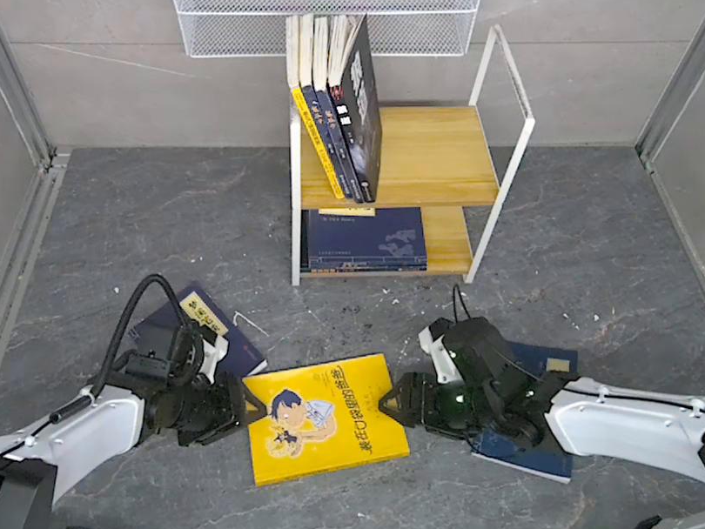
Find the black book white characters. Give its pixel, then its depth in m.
(353, 92), 0.802 m
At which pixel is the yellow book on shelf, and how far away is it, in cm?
(292, 28), 80.2 cm
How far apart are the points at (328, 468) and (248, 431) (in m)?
0.118
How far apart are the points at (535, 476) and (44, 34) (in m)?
1.024
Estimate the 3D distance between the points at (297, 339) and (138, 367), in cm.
30.3
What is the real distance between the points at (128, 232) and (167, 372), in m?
0.440
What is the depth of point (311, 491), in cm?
83.5
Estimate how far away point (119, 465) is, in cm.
85.7
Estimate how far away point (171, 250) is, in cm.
109.0
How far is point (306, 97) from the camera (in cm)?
74.4
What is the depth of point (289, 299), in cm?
102.6
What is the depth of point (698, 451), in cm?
46.8
